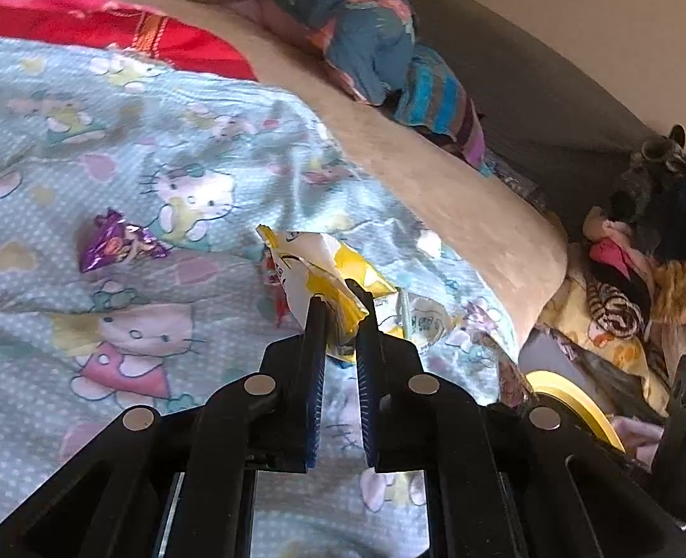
I'd like the distance from the camera to the spot at (x=241, y=352). (Unit: metres) No need to be exact. Return JSON. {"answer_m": 0.26}
How much more distant from the viewpoint is the spot at (x=366, y=73) than the spot at (x=384, y=506) in metres? No need to be exact. Return JSON. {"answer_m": 0.74}
Compare the spot at (x=40, y=359) with the spot at (x=537, y=222): which one is closer to the camera? Return JSON. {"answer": "spot at (x=40, y=359)"}
What is the direct line distance between the spot at (x=537, y=222) and the spot at (x=384, y=506) in metres? No need to be exact. Return JSON. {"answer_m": 1.15}
the spot at (x=433, y=104) further than 2m from cam
Return JSON. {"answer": false}
Work out how far the spot at (x=577, y=326) is from the spot at (x=433, y=104). (Unit: metres) No need to be exact. Return JSON. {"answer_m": 0.81}
What is the depth value of the spot at (x=577, y=326) in metres? No need to be exact. Return JSON. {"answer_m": 0.99}
Roughly how far is the spot at (x=241, y=352) from the spot at (x=366, y=73) in the actual scene in metres? No need to be exact. Return JSON. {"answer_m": 0.95}
